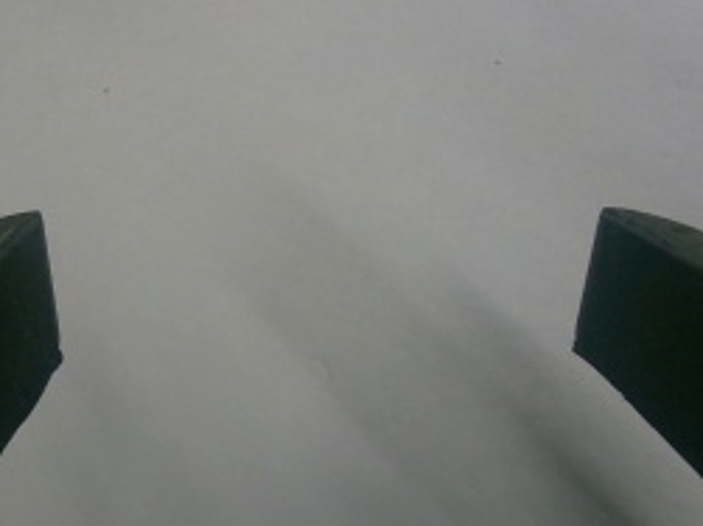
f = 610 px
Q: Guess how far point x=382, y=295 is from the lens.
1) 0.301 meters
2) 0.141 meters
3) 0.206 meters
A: 2)
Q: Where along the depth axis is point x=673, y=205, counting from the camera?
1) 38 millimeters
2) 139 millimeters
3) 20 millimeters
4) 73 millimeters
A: 2)
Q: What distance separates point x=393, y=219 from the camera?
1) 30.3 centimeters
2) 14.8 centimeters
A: 2)
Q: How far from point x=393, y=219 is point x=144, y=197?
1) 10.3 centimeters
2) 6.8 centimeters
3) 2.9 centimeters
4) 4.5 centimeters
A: 2)
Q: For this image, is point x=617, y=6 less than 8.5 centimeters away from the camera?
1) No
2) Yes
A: 1)
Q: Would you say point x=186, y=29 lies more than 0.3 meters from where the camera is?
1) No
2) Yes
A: 1)
